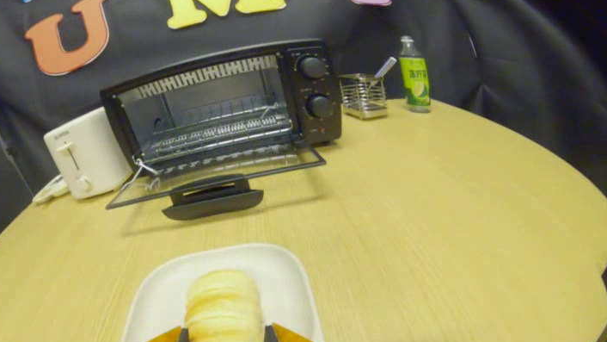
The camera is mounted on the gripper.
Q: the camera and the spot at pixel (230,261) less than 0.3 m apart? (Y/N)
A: Y.
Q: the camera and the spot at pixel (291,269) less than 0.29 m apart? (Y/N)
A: Y.
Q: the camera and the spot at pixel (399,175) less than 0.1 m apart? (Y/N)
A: N.
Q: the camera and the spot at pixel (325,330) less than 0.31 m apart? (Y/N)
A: Y.
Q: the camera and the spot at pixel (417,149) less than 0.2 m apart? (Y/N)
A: N.
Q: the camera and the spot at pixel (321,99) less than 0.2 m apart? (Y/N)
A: N.
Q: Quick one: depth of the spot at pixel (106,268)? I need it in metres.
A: 0.217 m.
